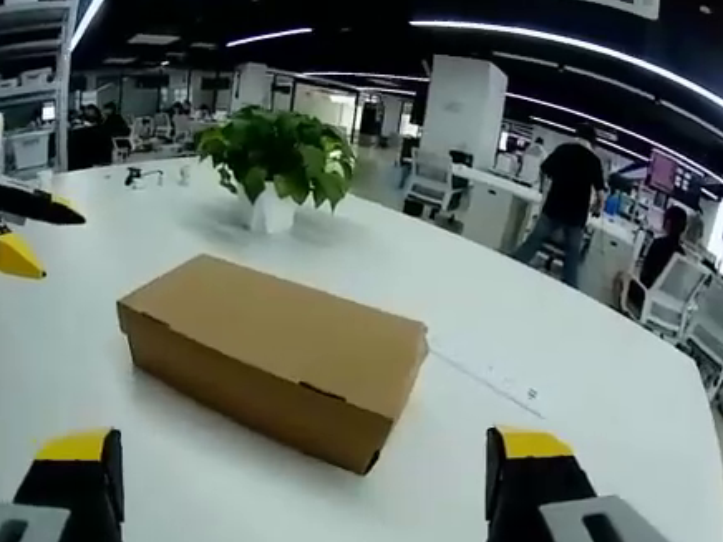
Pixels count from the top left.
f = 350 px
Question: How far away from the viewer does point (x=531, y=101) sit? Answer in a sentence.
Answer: Point (x=531, y=101) lies at roughly 547.5 cm from the camera.

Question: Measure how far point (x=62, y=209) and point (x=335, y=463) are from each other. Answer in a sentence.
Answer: A string stretched from point (x=62, y=209) to point (x=335, y=463) would measure 35.4 cm.

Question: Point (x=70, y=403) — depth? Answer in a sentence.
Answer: Measured from the camera, point (x=70, y=403) is 25.3 cm away.

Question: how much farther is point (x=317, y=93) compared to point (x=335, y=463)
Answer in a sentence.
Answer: With point (x=335, y=463) set to zero depth, point (x=317, y=93) sits at 541.2 cm.

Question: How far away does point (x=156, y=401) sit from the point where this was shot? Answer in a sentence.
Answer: The camera is separated from point (x=156, y=401) by 30.1 cm.

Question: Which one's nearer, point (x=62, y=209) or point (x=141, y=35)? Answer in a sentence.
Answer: Between point (x=141, y=35) and point (x=62, y=209), the nearer to the camera turns out to be point (x=62, y=209).

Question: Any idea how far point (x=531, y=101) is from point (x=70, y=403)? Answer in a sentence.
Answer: Measured in 3D, the distance from point (x=531, y=101) to point (x=70, y=403) is 714.2 cm.

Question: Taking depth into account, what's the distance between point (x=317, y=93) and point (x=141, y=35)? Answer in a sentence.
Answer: The vector from point (x=317, y=93) to point (x=141, y=35) has a length of 346.7 cm.

